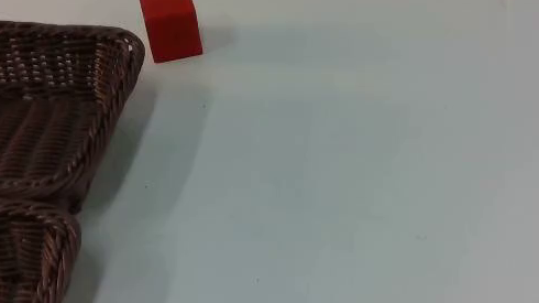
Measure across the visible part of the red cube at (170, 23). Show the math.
True size ~ 4.9 cm
Opposite edges: (146, 28), (197, 18)
Apparent size = sqrt((197 - 146)**2 + (28 - 18)**2) = 52 px
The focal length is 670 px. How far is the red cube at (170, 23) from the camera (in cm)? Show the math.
Distance from the camera = focal length * true size / apparent size = 670 * 4.9 / 52 = 63.1 cm
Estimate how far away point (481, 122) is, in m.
0.570
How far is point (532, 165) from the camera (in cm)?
53.3
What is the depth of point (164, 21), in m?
0.623
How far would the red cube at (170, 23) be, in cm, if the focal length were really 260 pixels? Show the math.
Distance from the camera = focal length * true size / apparent size = 260 * 4.9 / 52 = 24.5 cm
